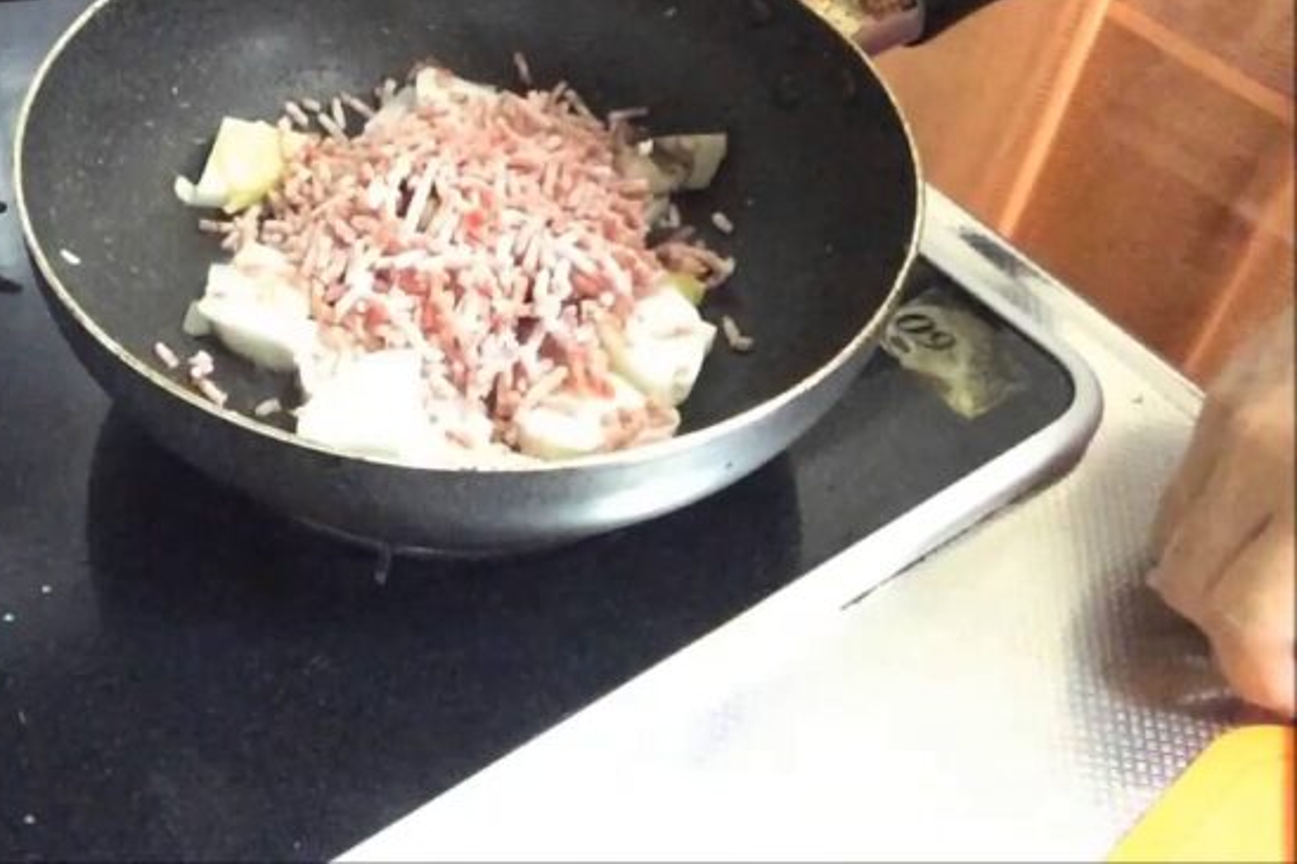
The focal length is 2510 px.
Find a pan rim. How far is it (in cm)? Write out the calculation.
Position in the image: (372, 460)
Endpoints: (17, 147), (905, 282)
Size in the image = sqrt((905 - 17)**2 + (282 - 147)**2) = 898 px
Real size ~ 26.5 cm
Distance from the camera = focal length * real size / size in the image = 2510 * 26.5 / 898 = 74.1 cm
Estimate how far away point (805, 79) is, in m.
0.880
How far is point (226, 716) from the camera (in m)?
0.774
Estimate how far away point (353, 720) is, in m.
0.772
